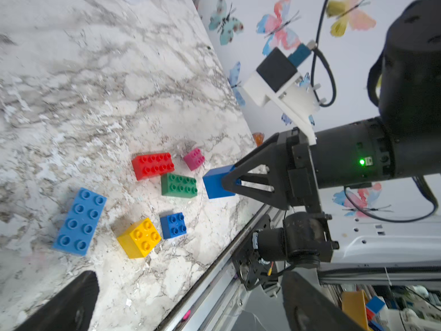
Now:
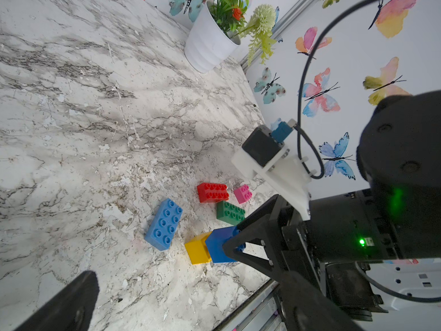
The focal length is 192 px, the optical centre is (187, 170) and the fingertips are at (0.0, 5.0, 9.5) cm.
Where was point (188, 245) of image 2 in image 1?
[122, 238]
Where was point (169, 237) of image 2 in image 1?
[85, 241]
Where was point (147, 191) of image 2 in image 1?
[50, 182]
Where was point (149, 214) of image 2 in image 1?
[57, 214]
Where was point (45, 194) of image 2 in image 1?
out of view
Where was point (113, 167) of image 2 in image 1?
out of view
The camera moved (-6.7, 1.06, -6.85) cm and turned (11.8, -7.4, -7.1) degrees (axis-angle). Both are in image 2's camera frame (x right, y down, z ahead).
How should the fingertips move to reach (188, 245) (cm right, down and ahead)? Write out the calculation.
Match in image 1: (122, 238)
Lens distortion: small
With the camera's turn undone = (122, 238) rotated by (-11.8, 7.4, 7.1) degrees = (133, 275)
Parallax in x = 133 - 188 = -55 px
Pixels from centre = 133 - 187 = -54 px
Depth = (focal length × move right - pixels from centre × move ahead) / parallax = (192 × (-6.7) - (-54) × (-6.85)) / (-55) = (-1286.4 - 369.9) / (-55) = -1656.3 / (-55) = 30.1 cm
Right of the camera ≈ 0.1 cm
Down from the camera ≈ 11.1 cm
From the fingertips = (right, down, depth) - fingertips = (0.1, 11.1, 30.1) - (0.0, 5.0, 9.5) = (0.1, 6.1, 20.6) cm
If I closed now, would that point be between the fingertips? no
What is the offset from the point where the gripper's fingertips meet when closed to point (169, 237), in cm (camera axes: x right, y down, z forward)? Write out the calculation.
Match in image 1: (85, 241)
Lens distortion: small
With the camera's turn undone = (85, 241) rotated by (-11.8, 7.4, 7.1) degrees = (97, 271)
Parallax in x = 97 - 169 = -72 px
Pixels from centre = 97 - 187 = -90 px
Depth = (focal length × move right - pixels from centre × move ahead) / parallax = (192 × (-6.7) - (-90) × (-6.85)) / (-72) = (-1286.4 - 616.5) / (-72) = -1902.9 / (-72) = 26.4 cm
Right of the camera ≈ -2.4 cm
Down from the camera ≈ 8.7 cm
From the fingertips = (right, down, depth) - fingertips = (-2.4, 8.7, 26.4) - (0.0, 5.0, 9.5) = (-2.4, 3.7, 16.9) cm
If I closed now, would that point be between the fingertips? no
